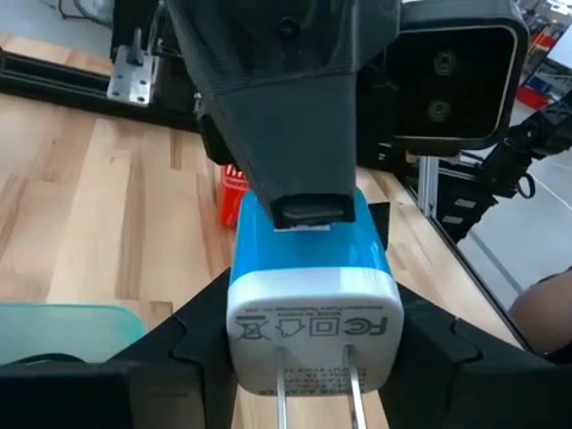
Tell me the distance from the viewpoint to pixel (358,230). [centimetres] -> 8.7 centimetres
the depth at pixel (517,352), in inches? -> 2.5 inches
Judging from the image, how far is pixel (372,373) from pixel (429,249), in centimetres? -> 46.3 centimetres
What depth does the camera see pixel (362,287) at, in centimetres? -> 7.2 centimetres
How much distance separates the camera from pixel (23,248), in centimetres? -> 33.8 centimetres
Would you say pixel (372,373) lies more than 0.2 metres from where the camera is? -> no
